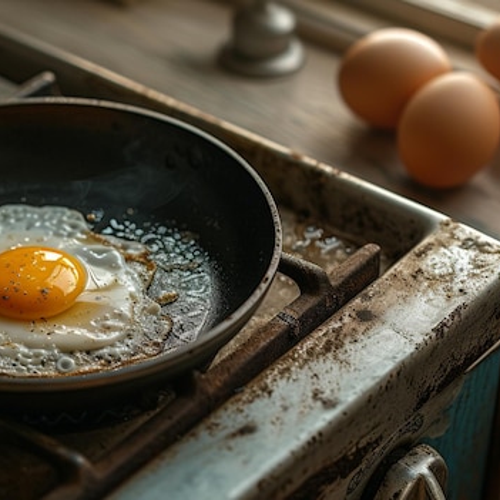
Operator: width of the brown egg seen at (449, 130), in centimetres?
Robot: About 4.9 centimetres
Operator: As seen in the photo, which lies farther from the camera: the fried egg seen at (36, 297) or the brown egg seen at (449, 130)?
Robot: The brown egg
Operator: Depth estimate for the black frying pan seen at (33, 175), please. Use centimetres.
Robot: About 81.8 centimetres
